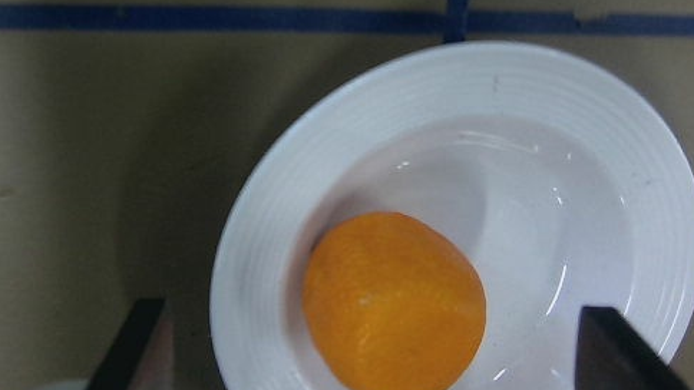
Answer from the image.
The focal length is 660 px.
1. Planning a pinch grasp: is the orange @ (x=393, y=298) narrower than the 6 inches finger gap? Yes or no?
Yes.
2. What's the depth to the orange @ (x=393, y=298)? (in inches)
9.6 inches.
